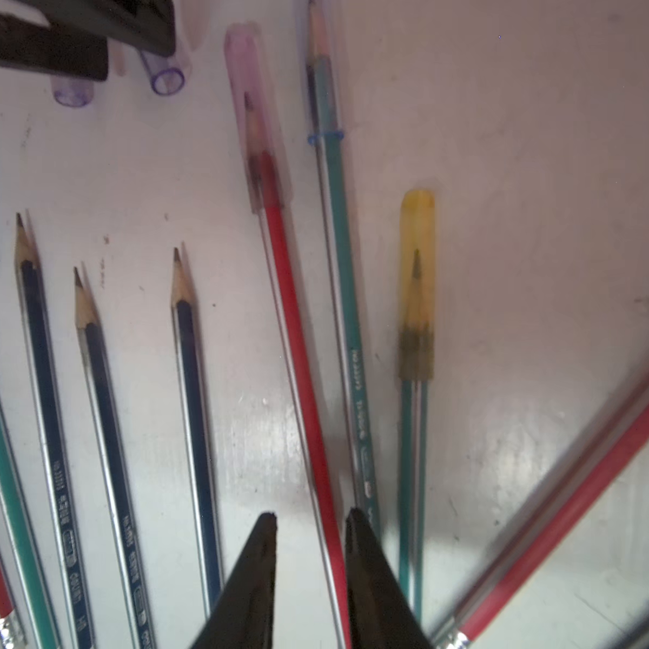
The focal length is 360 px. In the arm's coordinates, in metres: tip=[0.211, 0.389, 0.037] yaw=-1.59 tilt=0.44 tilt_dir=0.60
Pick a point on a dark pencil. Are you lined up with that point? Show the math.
Dark pencil: at (91, 339)
Spot straight below the gripper: (334, 483)
Error right in the picture ≈ -0.092 m
Error up in the picture ≈ 0.040 m
Picture right, in the arm's axes = (cos(yaw), sin(yaw)) = (cos(-1.59), sin(-1.59)) = (-0.019, -1.000)
Picture up, in the arm's axes = (-sin(yaw), cos(yaw)) = (1.000, -0.019)
Move = error right * picture right + error up * picture up = -0.092 * (-0.019, -1.000) + 0.040 * (1.000, -0.019) = (0.042, 0.091) m
Target = tip + move = (0.211, 0.389) + (0.042, 0.091) = (0.253, 0.480) m
Length of the move = sqrt(0.042^2 + 0.091^2) = 0.100 m
Lined up (within 0.02 m)? 0.100 >= 0.02, so no
